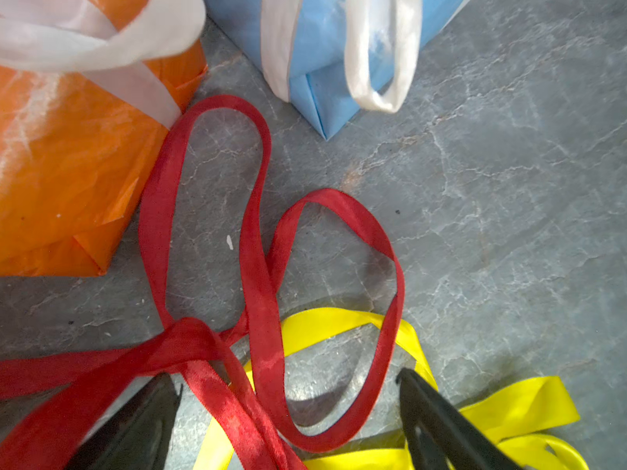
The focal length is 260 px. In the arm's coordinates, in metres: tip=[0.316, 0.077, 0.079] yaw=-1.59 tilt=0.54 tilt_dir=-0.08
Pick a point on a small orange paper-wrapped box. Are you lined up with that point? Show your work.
Small orange paper-wrapped box: at (36, 159)
Where the gripper would land: (284, 333)
Offset right in the image ≈ -0.086 m
Offset up in the image ≈ 0.073 m
Image right, in the arm's axes = (cos(yaw), sin(yaw)) = (cos(-1.59), sin(-1.59)) = (-0.019, -1.000)
Image up, in the arm's axes = (-sin(yaw), cos(yaw)) = (1.000, -0.019)
Move = offset right * image right + offset up * image up = -0.086 * (-0.019, -1.000) + 0.073 * (1.000, -0.019) = (0.075, 0.085) m
Goal = tip + move = (0.316, 0.077) + (0.075, 0.085) = (0.391, 0.162) m
Length of the move = sqrt(0.075^2 + 0.085^2) = 0.113 m
Lined up (within 0.02 m)? 0.113 >= 0.02, so no
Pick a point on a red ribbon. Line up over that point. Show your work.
Red ribbon: at (258, 425)
Where the gripper would land: (284, 333)
Offset right in the image ≈ -0.014 m
Offset up in the image ≈ -0.048 m
Image right, in the arm's axes = (cos(yaw), sin(yaw)) = (cos(-1.59), sin(-1.59)) = (-0.019, -1.000)
Image up, in the arm's axes = (-sin(yaw), cos(yaw)) = (1.000, -0.019)
Move = offset right * image right + offset up * image up = -0.014 * (-0.019, -1.000) + (-0.048) * (1.000, -0.019) = (-0.048, 0.015) m
Goal = tip + move = (0.316, 0.077) + (-0.048, 0.015) = (0.268, 0.092) m
Length of the move = sqrt((-0.048)^2 + 0.015^2) = 0.050 m
Lined up already (within 0.02 m)? 0.050 >= 0.02, so no
